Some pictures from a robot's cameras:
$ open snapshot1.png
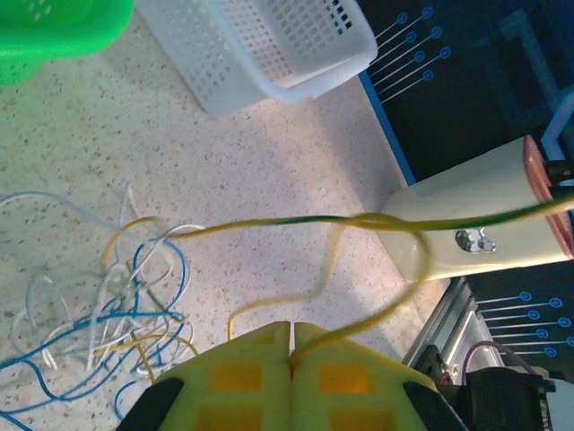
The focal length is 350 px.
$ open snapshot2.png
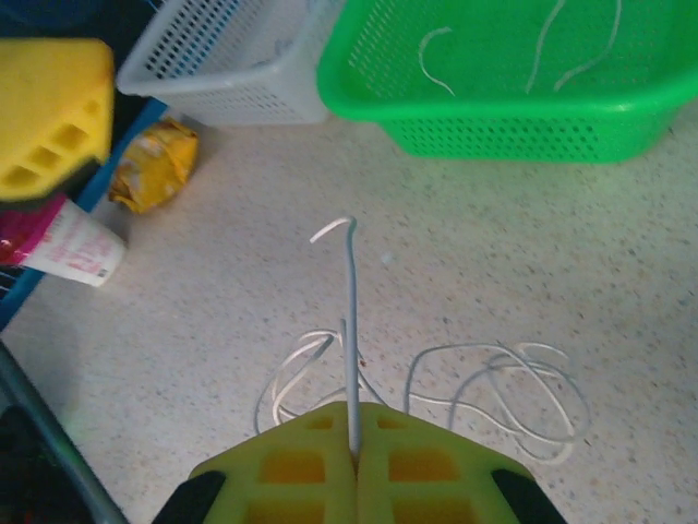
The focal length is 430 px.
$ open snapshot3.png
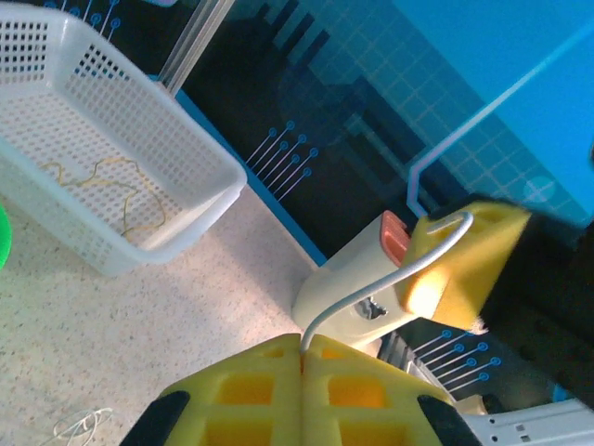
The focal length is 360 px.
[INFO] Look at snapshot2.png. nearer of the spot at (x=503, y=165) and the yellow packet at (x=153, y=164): the spot at (x=503, y=165)
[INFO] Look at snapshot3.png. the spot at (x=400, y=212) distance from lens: 69 centimetres
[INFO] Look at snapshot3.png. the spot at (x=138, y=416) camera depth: 35 centimetres
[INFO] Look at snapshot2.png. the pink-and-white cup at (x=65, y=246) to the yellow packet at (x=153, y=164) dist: 13 centimetres
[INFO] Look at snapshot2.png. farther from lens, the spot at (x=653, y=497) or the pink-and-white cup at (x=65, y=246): the pink-and-white cup at (x=65, y=246)
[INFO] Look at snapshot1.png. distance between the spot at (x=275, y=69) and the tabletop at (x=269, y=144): 11 centimetres
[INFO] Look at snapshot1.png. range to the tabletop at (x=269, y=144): 40 centimetres
